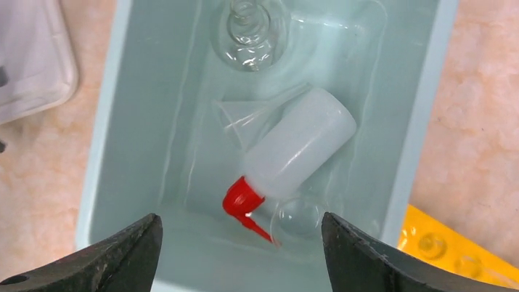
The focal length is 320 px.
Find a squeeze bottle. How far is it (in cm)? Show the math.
Pixel: (298, 142)
Edges: (241, 223), (333, 97)
Size in pixels = √((333 - 241)² + (223 - 97)²) = 156 px
Real size ≈ 14.8 cm
Distance = focal length · real size / size in pixels = 320 · 14.8 / 156 = 30.4 cm
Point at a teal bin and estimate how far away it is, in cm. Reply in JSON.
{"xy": [104, 145], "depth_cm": 21.5}
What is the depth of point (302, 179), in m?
0.304
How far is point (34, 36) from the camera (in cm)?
37.0
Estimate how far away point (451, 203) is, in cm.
32.8
